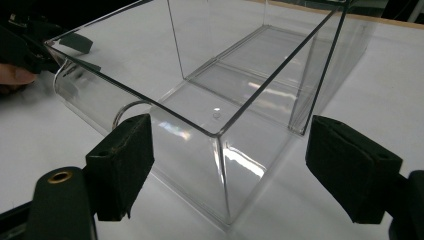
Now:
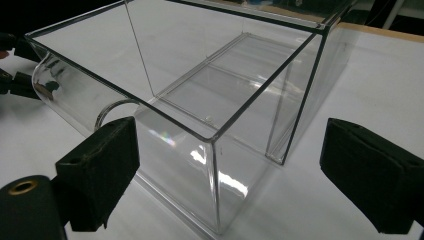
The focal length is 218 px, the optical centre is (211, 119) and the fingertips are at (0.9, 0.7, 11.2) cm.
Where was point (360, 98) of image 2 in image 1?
[377, 81]
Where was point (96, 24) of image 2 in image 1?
[131, 16]
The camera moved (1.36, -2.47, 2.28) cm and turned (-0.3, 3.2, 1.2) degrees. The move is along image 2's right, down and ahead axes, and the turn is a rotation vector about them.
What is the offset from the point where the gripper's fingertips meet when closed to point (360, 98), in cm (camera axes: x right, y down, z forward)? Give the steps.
In image 1: (377, 81)
Lens distortion: small
Without the rotation = (377, 81) rotated by (0.3, -3.2, -1.2) degrees = (358, 78)
Parallax in y = 78 - 98 = -20 px
Pixels from centre = 78 - 119 = -41 px
Depth = (focal length * move down - pixels from centre * move ahead) / parallax = (218 * (-2.47) - (-41) * 2.28) / (-20) = (-538.46 - (-93.48)) / (-20) = -444.98 / (-20) = 22.2 cm
Right of the camera = (x - centre x) * depth / focal length = (360 - 211) * 22.2 / 218 = 15.2 cm
Down from the camera = (y - centre y) * depth / focal length = (98 - 119) * 22.2 / 218 = -2.1 cm
Offset = (right, down, depth) - fingertips = (15.2, -2.1, 22.2) - (0.9, 0.7, 11.2) = (14.3, -2.8, 11.0) cm
Between the fingers? no
